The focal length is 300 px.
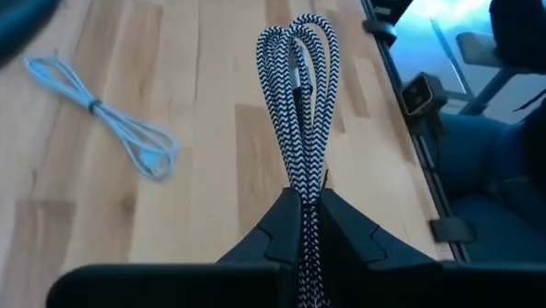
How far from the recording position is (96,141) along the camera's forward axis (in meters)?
0.273

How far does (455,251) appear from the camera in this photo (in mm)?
322

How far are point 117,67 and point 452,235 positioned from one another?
0.403 meters

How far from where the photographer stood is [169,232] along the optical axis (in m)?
0.252

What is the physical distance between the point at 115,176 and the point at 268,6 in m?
0.327

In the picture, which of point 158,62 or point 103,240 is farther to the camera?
point 158,62

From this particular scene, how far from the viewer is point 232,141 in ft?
1.027

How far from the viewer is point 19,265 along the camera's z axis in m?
0.214

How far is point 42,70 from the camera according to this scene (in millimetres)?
286

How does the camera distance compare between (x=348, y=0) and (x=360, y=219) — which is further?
(x=348, y=0)

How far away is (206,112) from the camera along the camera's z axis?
0.321 m

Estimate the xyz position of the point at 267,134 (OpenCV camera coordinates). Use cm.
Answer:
(-0.6, -2.1, 33.0)

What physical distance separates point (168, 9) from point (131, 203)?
25.8 cm

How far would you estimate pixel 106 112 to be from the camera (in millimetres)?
286

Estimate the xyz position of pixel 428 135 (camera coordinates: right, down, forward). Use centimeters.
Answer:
(20.9, -2.5, 39.5)

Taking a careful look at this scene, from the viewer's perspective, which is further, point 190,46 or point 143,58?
point 190,46

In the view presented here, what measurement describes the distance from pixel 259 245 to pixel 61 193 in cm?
24.4
